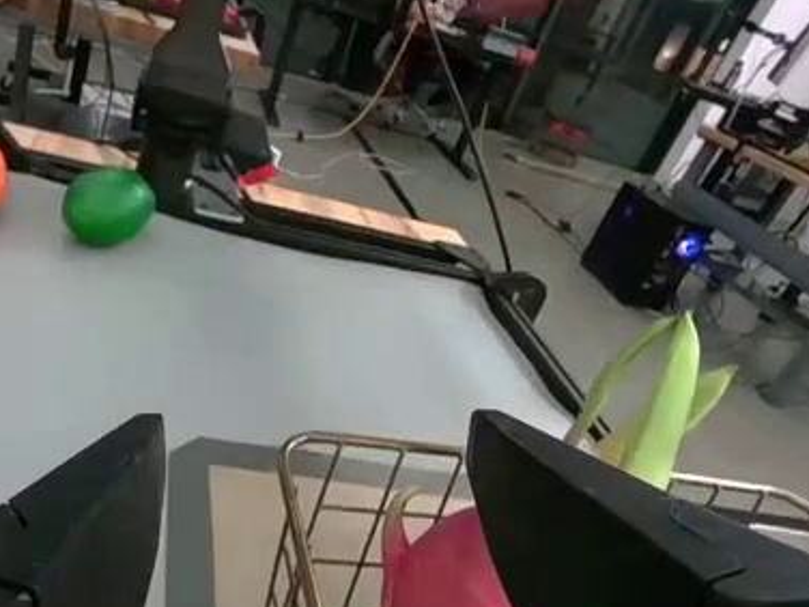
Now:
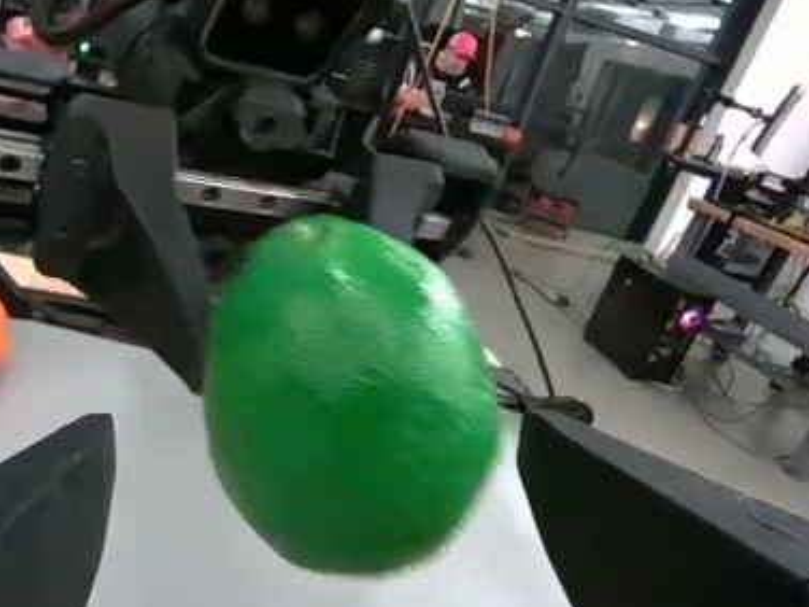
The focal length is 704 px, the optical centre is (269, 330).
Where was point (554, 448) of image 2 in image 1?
on the gripper
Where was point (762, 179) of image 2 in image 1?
[776, 108]
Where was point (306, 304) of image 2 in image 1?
moved
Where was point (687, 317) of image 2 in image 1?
[684, 245]
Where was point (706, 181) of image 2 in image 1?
[721, 110]
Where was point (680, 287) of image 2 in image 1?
[679, 215]
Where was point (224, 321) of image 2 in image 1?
moved
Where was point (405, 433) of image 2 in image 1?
moved
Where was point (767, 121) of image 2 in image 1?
[788, 48]
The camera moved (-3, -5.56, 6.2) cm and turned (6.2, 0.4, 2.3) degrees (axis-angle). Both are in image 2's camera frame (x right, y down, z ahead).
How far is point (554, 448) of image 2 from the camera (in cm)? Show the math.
Same point in image 1: it moves with the camera, so can't triangulate
Depth by eye ≈ 9.7 cm
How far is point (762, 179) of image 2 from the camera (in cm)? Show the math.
Same point in image 1: (776, 108)
Lens distortion: too large to triangulate
Depth by eye ≈ 341.3 cm
